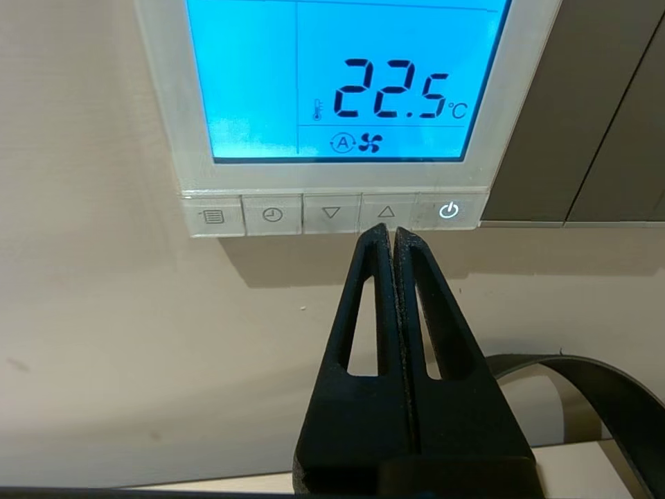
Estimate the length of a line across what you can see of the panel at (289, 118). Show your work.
True size ≈ 8.6 cm
Edges: (163, 118), (517, 118)
Size in pixels = 517 - 163 = 354 px
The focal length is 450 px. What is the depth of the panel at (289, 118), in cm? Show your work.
Distance from the camera = focal length * true size / size in pixels = 450 * 8.6 / 354 = 10.9 cm
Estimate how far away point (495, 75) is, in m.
0.105
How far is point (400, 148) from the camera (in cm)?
11.8
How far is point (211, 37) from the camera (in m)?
0.092
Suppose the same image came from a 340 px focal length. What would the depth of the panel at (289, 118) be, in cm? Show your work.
Distance from the camera = focal length * true size / size in pixels = 340 * 8.6 / 354 = 8.3 cm
